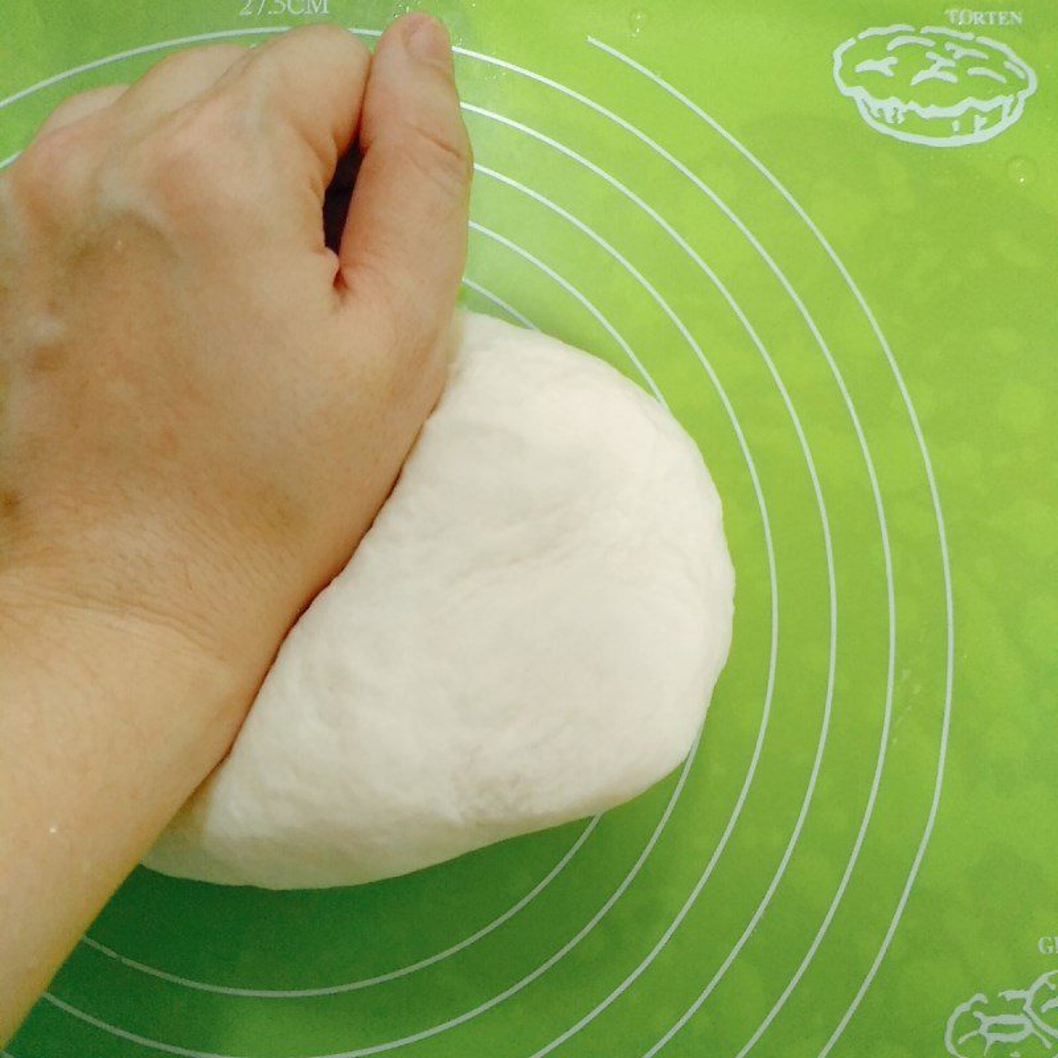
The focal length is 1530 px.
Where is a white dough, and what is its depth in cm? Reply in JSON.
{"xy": [483, 635], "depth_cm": 30.8}
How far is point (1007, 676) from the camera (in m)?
0.38
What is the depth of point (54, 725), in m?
0.28
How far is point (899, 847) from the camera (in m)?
0.38
